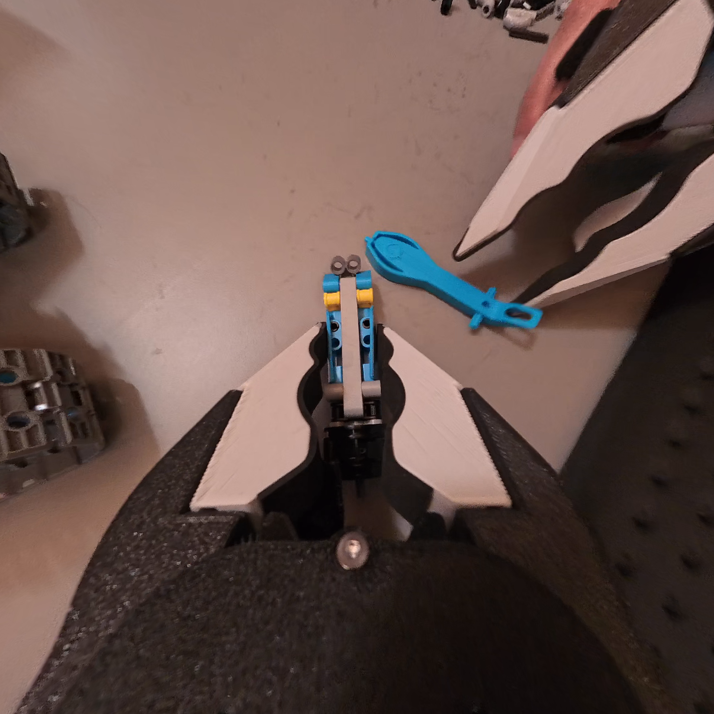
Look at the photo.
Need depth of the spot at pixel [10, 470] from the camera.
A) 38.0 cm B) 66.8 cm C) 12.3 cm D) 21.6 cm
C
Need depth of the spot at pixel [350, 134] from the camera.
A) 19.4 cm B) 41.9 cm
A
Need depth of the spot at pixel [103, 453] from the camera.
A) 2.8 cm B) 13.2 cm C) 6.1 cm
B
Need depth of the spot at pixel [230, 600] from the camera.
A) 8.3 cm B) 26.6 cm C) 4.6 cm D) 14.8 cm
C
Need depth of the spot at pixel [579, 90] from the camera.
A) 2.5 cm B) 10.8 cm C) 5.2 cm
B
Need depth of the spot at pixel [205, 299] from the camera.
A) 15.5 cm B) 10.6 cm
A
